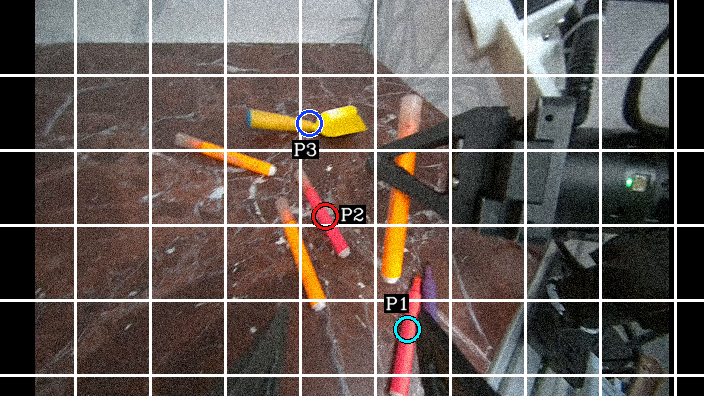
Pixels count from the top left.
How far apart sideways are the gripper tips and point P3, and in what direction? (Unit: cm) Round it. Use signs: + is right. -7
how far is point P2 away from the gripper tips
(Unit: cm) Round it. 20
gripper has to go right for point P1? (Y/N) Y
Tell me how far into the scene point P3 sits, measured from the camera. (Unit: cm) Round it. 39
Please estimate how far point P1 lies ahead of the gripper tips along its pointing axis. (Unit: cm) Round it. 9
